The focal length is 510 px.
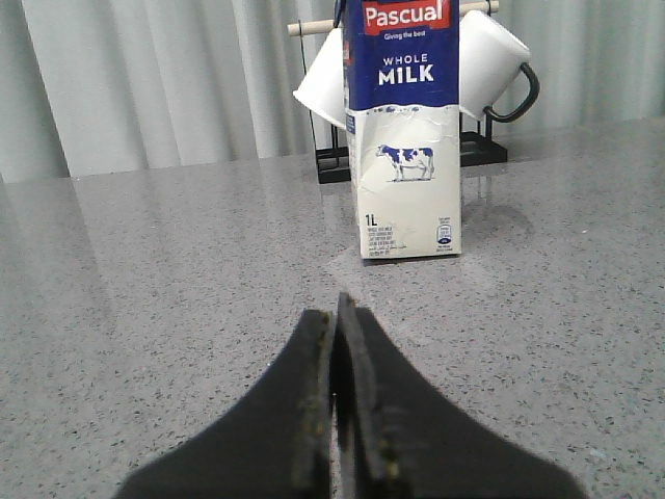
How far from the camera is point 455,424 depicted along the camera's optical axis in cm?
7.1

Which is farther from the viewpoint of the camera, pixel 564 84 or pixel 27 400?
pixel 564 84

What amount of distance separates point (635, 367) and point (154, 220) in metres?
0.451

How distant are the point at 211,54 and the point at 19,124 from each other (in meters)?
0.312

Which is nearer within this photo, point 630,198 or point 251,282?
point 251,282

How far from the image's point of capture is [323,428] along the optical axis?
0.072 meters

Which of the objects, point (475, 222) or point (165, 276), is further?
point (475, 222)

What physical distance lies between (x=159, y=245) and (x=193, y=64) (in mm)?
368

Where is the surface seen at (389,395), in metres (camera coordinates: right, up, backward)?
(0.009, -0.026, -0.079)

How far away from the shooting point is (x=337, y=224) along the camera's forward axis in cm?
47.1

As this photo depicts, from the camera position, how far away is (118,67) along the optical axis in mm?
746

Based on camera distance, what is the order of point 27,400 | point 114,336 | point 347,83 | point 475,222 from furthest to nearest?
point 475,222, point 347,83, point 114,336, point 27,400

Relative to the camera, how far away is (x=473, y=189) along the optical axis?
1.718 feet

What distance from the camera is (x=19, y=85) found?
0.754 metres

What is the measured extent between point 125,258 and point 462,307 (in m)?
0.296

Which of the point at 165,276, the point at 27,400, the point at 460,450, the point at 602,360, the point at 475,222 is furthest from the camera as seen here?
the point at 475,222

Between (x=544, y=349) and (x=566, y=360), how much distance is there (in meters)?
0.012

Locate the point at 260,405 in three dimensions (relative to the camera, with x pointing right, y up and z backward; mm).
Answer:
(-11, -27, -76)

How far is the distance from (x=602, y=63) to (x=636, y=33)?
5.8cm

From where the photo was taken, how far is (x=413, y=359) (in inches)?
10.45

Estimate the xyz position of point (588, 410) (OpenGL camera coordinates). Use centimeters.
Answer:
(10.9, -7.8, -21.9)

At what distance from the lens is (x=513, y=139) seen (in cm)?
71.7

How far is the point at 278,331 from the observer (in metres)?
0.307
